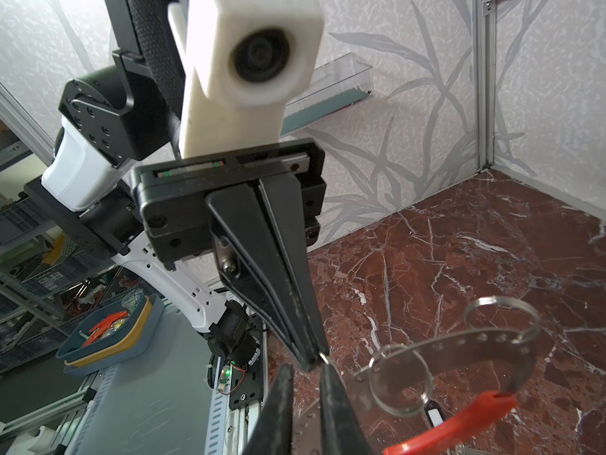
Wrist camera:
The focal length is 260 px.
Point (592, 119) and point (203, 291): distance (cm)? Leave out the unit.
78.0

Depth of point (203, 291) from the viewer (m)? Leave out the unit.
0.469

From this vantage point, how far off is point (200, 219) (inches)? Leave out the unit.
4.9

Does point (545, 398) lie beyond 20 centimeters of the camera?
Yes.

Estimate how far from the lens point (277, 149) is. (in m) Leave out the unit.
0.142

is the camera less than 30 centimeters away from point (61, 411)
No.

